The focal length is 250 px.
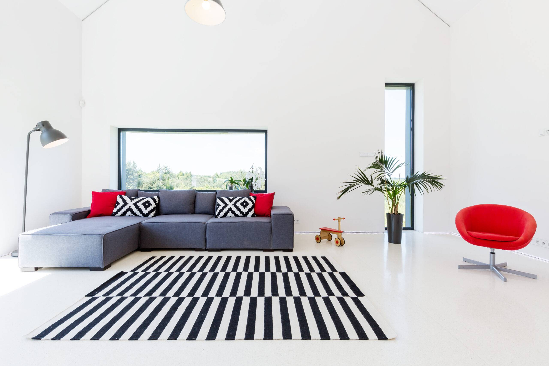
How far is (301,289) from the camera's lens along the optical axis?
7.25 feet

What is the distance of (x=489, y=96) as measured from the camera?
386 cm

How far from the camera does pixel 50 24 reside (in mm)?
3877

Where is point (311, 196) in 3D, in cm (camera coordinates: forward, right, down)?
(457, 67, 24)

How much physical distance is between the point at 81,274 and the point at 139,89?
325 cm

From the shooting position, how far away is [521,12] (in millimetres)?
3395

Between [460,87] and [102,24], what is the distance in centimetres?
641

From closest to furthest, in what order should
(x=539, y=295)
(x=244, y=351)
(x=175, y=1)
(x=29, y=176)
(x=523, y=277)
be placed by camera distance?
(x=244, y=351)
(x=539, y=295)
(x=523, y=277)
(x=29, y=176)
(x=175, y=1)

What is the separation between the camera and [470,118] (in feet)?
13.8

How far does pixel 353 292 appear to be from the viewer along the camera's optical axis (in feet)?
7.08

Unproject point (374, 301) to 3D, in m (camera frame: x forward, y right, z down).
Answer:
(2.01, 0.79, 0.94)

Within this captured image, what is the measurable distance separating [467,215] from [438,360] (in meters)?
2.27

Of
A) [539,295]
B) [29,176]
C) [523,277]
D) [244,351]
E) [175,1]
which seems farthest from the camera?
[175,1]

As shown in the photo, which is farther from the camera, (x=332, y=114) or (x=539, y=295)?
(x=332, y=114)

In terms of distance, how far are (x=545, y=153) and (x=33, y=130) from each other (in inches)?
248

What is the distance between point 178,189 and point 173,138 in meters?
0.98

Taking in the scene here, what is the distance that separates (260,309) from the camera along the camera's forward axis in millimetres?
1869

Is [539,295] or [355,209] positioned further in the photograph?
[355,209]

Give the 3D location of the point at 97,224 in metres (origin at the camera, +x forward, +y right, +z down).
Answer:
(3.04, -2.13, 0.50)

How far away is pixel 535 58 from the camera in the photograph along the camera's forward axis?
10.6ft

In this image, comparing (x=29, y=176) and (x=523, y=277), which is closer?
(x=523, y=277)

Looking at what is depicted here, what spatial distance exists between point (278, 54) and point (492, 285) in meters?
4.37

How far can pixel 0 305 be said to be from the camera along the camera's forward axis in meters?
1.93
